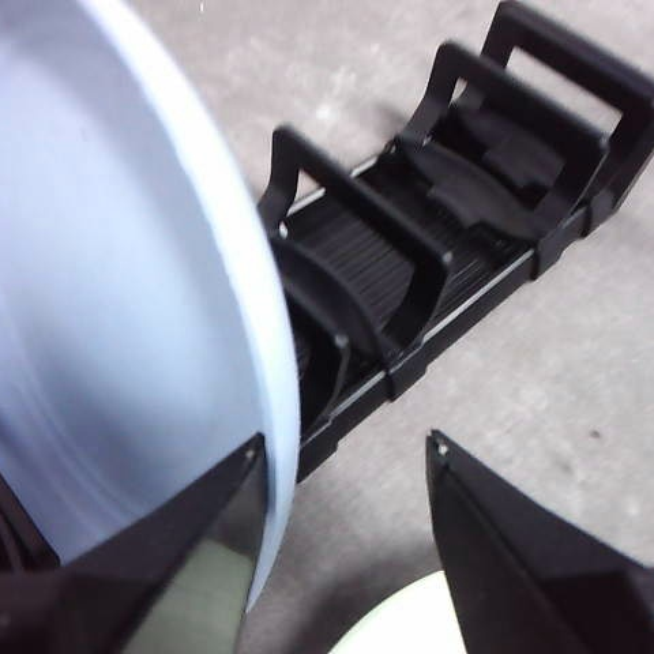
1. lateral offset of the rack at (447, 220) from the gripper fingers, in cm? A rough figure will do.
right: 6 centimetres
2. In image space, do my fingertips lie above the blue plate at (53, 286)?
no
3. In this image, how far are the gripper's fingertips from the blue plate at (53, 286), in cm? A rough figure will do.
approx. 13 centimetres
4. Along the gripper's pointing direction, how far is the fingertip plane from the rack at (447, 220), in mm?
approx. 236 millimetres
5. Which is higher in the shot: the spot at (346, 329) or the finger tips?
the spot at (346, 329)
